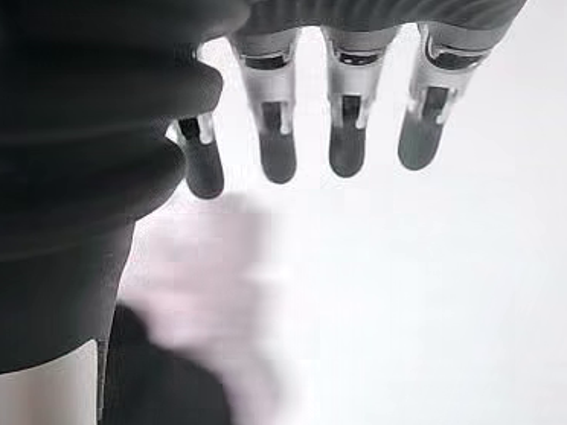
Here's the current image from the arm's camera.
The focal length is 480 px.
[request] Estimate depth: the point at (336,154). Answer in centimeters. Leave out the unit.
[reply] 17
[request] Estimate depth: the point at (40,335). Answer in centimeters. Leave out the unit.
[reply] 7
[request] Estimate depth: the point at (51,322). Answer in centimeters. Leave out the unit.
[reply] 7
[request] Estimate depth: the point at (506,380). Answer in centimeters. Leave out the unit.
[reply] 27
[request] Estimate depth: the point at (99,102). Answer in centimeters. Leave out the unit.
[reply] 6
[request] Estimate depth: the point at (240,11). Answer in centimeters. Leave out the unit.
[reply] 7
